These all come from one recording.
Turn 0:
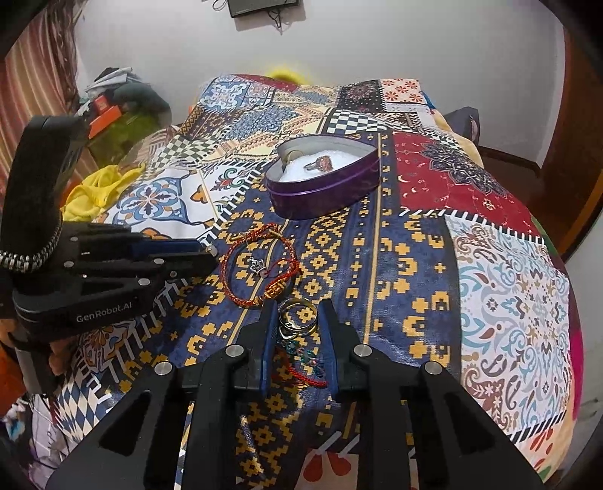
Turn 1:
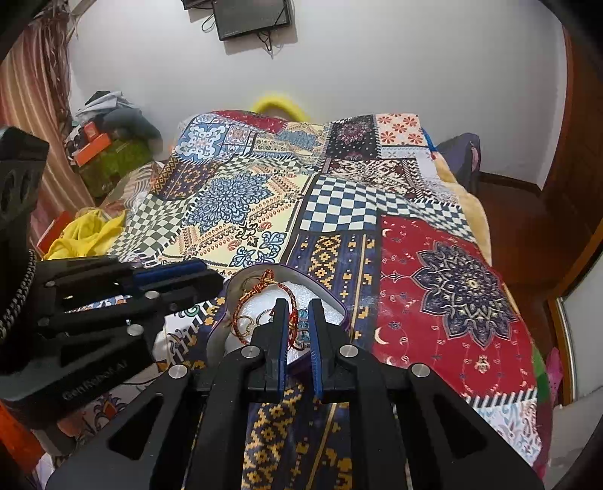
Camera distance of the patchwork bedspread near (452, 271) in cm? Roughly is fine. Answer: 18cm.
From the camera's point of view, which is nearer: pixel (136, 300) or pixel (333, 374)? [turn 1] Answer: Pixel (333, 374).
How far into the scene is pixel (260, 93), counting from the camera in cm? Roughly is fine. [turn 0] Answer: 53cm.
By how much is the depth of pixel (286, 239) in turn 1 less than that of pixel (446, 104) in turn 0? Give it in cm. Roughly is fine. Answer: 77cm.
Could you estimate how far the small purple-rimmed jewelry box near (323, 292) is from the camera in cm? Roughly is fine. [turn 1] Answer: 16cm.
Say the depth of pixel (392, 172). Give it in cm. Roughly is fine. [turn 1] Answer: 46cm.
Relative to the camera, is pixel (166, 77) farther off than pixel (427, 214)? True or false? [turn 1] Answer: True.
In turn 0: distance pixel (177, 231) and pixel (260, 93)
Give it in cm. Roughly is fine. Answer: 53cm.
